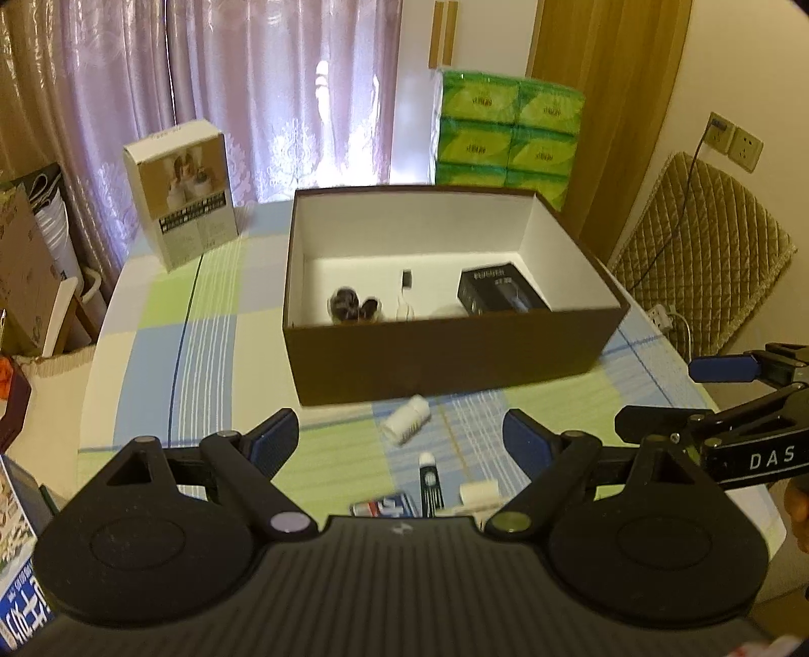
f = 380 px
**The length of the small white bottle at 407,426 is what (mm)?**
53 mm

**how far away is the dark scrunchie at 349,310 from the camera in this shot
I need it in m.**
0.420 m

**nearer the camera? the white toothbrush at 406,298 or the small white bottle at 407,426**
The small white bottle

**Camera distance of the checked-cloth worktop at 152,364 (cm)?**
38.1 cm

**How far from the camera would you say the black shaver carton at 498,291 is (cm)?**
44.9 cm

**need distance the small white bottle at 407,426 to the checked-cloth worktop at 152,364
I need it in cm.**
31.1 cm

